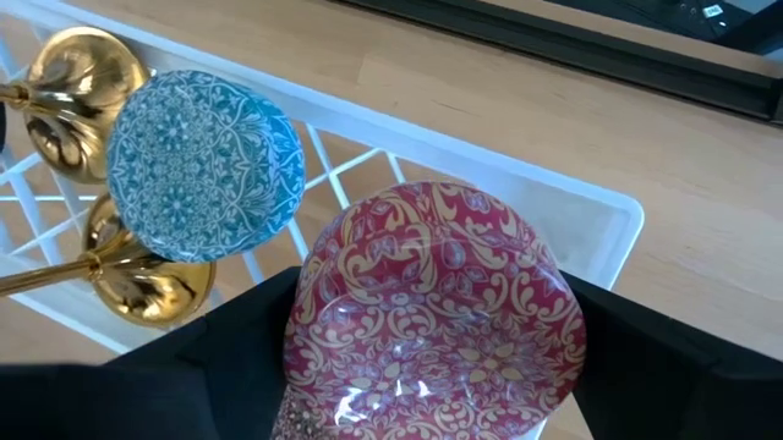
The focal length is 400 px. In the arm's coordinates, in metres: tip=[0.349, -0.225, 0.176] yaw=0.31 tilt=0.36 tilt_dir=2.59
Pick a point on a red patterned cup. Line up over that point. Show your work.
Red patterned cup: at (434, 319)
Going straight down, the gripper lands at: (428, 287)
Gap right in the image ~ 0.005 m
Gap up in the image ~ 0.000 m
Image right, in the arm's axes = (cos(yaw), sin(yaw)) = (cos(0.31), sin(0.31)) = (0.952, 0.305)
Image up, in the arm's axes = (-sin(yaw), cos(yaw)) = (-0.305, 0.952)
Move = gap right * image right + gap up * image up = 0.005 * (0.952, 0.305) + 0.000 * (-0.305, 0.952) = (0.005, 0.002) m
New position = tip + move = (0.349, -0.225) + (0.005, 0.002) = (0.354, -0.223) m
Distance to move = sqrt(0.005**2 + 0.002**2) = 0.005 m
Lined up to begin with (within 0.02 m)? 0.005 < 0.02, so yes
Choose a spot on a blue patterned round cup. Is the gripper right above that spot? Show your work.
Blue patterned round cup: at (202, 165)
Going straight down, the gripper lands at: (428, 287)
Gap right in the image ~ -0.070 m
Gap up in the image ~ 0.034 m
Image right, in the arm's axes = (cos(yaw), sin(yaw)) = (cos(0.31), sin(0.31)) = (0.952, 0.305)
Image up, in the arm's axes = (-sin(yaw), cos(yaw)) = (-0.305, 0.952)
Move = gap right * image right + gap up * image up = -0.070 * (0.952, 0.305) + 0.034 * (-0.305, 0.952) = (-0.077, 0.011) m
New position = tip + move = (0.349, -0.225) + (-0.077, 0.011) = (0.272, -0.214) m
Distance to move = sqrt((-0.077)**2 + 0.011**2) = 0.078 m
Lined up (within 0.02 m)? 0.078 >= 0.02, so no
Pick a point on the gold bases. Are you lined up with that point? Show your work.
Gold bases: at (136, 287)
Going straight down, the gripper lands at: (428, 287)
Gap right in the image ~ -0.124 m
Gap up in the image ~ -0.015 m
Image right, in the arm's axes = (cos(yaw), sin(yaw)) = (cos(0.31), sin(0.31)) = (0.952, 0.305)
Image up, in the arm's axes = (-sin(yaw), cos(yaw)) = (-0.305, 0.952)
Move = gap right * image right + gap up * image up = -0.124 * (0.952, 0.305) + (-0.015) * (-0.305, 0.952) = (-0.113, -0.052) m
New position = tip + move = (0.349, -0.225) + (-0.113, -0.052) = (0.236, -0.277) m
Distance to move = sqrt((-0.113)**2 + (-0.052)**2) = 0.124 m
Lined up (within 0.02 m)? 0.124 >= 0.02, so no
